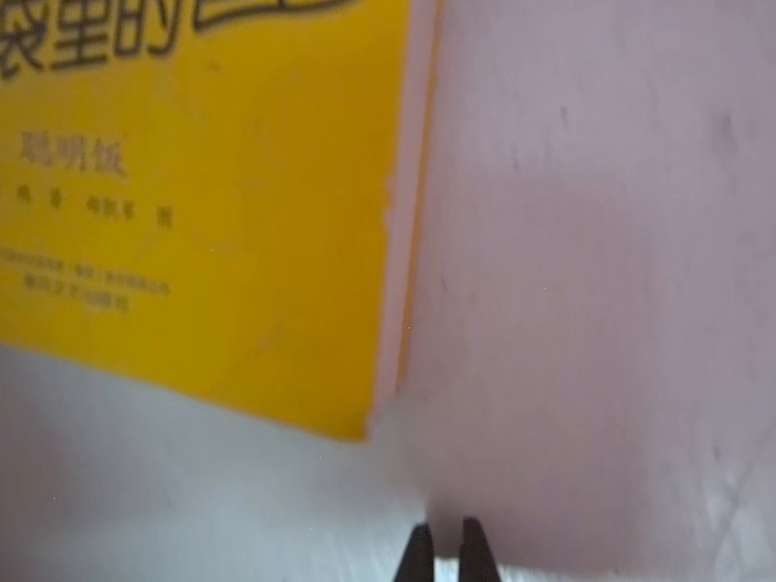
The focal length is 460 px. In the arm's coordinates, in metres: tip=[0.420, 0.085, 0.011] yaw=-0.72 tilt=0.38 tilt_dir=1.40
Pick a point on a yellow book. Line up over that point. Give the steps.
Yellow book: pixel (125, 78)
Where the gripper would land: (456, 547)
Gap right in the image ~ -0.060 m
Gap up in the image ~ 0.086 m
Image right, in the arm's axes = (cos(yaw), sin(yaw)) = (cos(-0.72), sin(-0.72)) = (0.752, -0.659)
Image up, in the arm's axes = (-sin(yaw), cos(yaw)) = (0.659, 0.752)
Move = gap right * image right + gap up * image up = -0.060 * (0.752, -0.659) + 0.086 * (0.659, 0.752) = (0.012, 0.104) m
Target = tip + move = (0.420, 0.085) + (0.012, 0.104) = (0.432, 0.189) m
Distance to move = sqrt(0.012**2 + 0.104**2) = 0.105 m
Lined up to begin with (within 0.02 m)? 0.105 >= 0.02, so no
